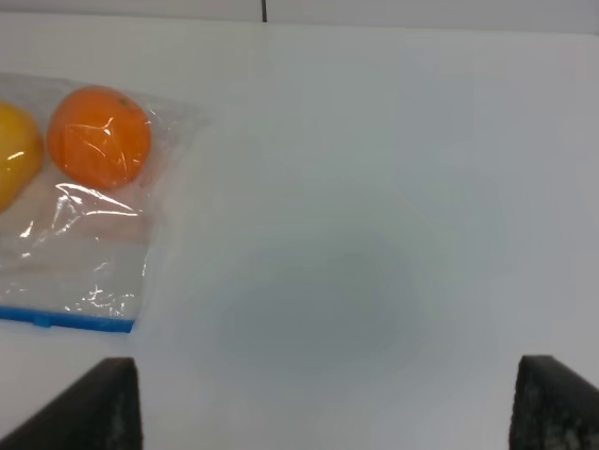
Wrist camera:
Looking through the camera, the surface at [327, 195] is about 52cm away.
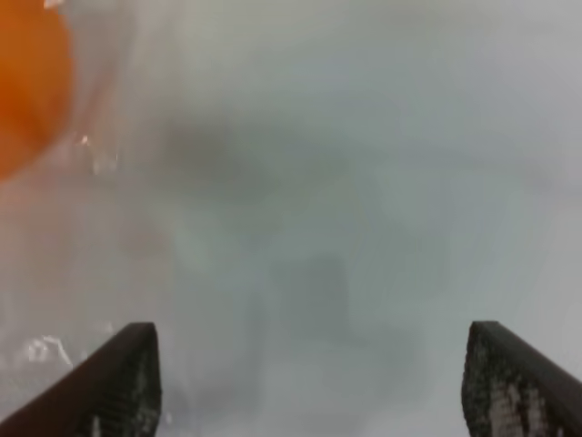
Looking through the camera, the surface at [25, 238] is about 21cm away.
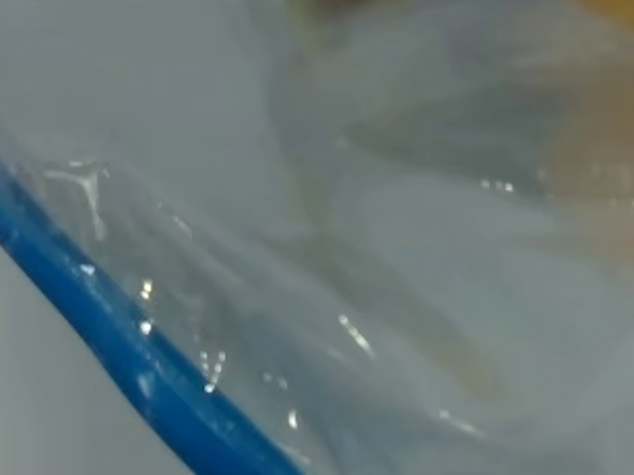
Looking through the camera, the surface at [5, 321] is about 46cm away.
